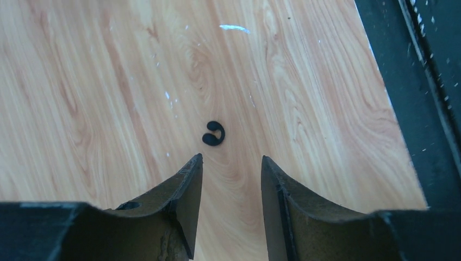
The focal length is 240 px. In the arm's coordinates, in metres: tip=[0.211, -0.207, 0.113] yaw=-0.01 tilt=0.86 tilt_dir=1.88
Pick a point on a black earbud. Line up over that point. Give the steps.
Black earbud: at (210, 140)
Going straight down, the gripper lands at: (266, 142)
Error right in the picture ≈ -0.059 m
Error up in the picture ≈ -0.001 m
Picture right, in the arm's axes = (cos(yaw), sin(yaw)) = (cos(-0.01), sin(-0.01)) = (1.000, -0.010)
Picture up, in the arm's axes = (-sin(yaw), cos(yaw)) = (0.010, 1.000)
Move = error right · picture right + error up · picture up = -0.059 · (1.000, -0.010) + (-0.001) · (0.010, 1.000) = (-0.059, 0.000) m
New position = tip + move = (0.211, -0.207) + (-0.059, 0.000) = (0.152, -0.207) m
Length of the move = √((-0.059)² + 0.000²) = 0.059 m
Lined up to begin with (within 0.02 m)? 0.059 ≥ 0.02, so no
